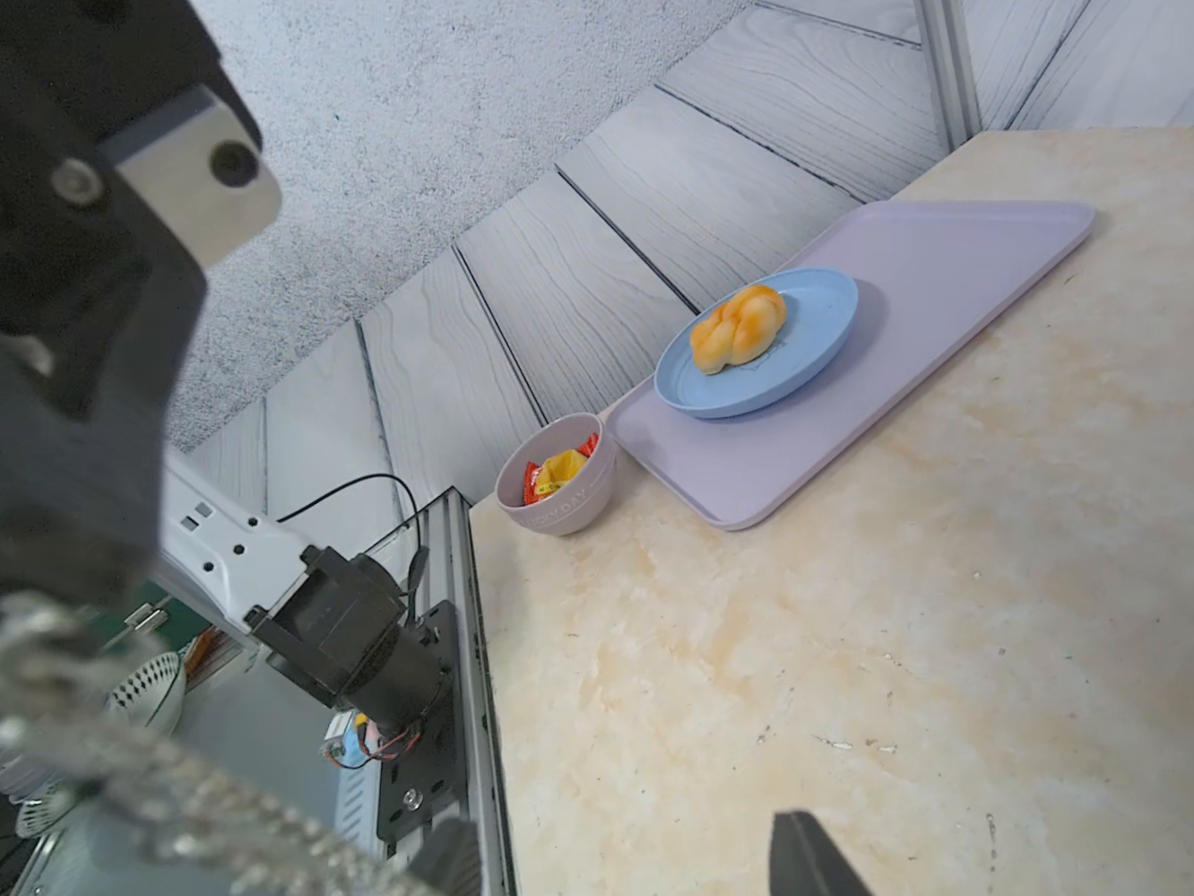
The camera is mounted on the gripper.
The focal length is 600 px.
**Q: distance between the lilac tray seen at (933, 282) and the marble tabletop seen at (981, 652)? Use centimeters. Tell me briefly.**
That's roughly 32.4cm.

**How far is the bowl seen at (568, 515) to the blue plate seen at (822, 347)? Use centimeters. Tell me briefly.**
It comes to 24.6cm.

**What gripper opening do I need for the bowl seen at (568, 515)? Use centimeters. Tell me briefly.**
My estimate is 10.5cm.

**depth check: the bun seen at (736, 326) vs the marble tabletop seen at (981, 652), which is farther
Tell me briefly.**
The bun sits farther back.

